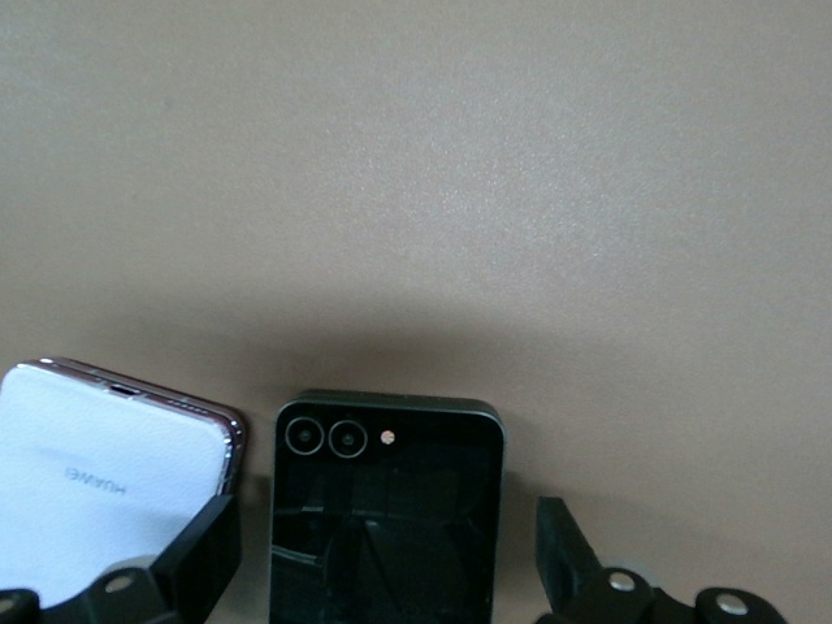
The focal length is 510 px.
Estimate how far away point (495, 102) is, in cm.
15.5
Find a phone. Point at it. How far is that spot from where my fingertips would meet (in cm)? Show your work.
Where the fingertips would meet: pixel (388, 508), depth ≈ 16.4 cm
Phone: pixel (388, 480), depth ≈ 15.2 cm
Ahead = object depth − fingertip depth = 15.2 − 16.4 = -1.2 cm
Right of the fingertips ≈ 0.1 cm
Down from the fingertips ≈ -1.3 cm
Total distance = √(ahead² + right² + down²) = √((-1.2)² + 0.1² + (-1.3)²) = 1.8 cm
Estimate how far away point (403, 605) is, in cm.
15.5
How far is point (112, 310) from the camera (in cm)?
16.6
